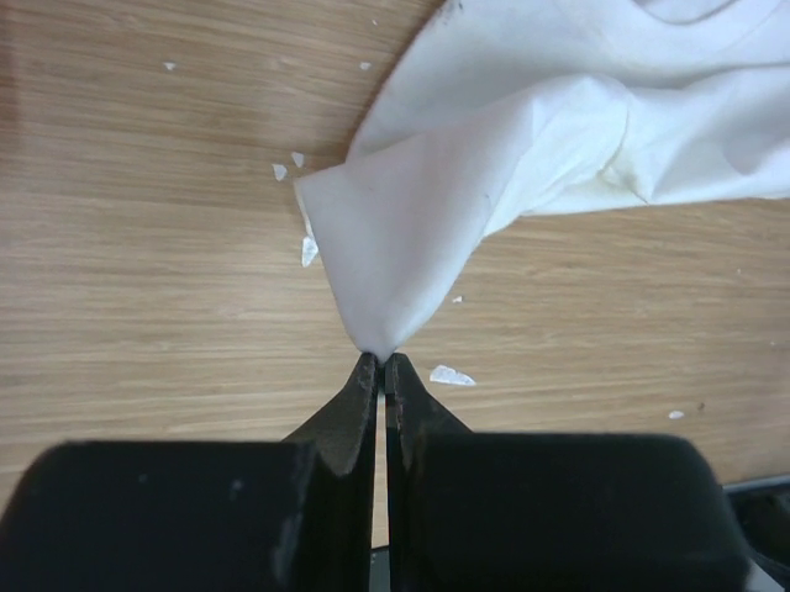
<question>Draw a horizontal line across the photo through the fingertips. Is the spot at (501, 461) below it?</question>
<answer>Yes</answer>
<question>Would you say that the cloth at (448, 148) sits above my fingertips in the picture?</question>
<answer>Yes</answer>
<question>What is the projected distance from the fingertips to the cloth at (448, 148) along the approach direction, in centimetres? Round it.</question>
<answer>8 cm</answer>
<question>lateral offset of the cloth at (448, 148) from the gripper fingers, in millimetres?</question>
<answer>Right 24 mm</answer>
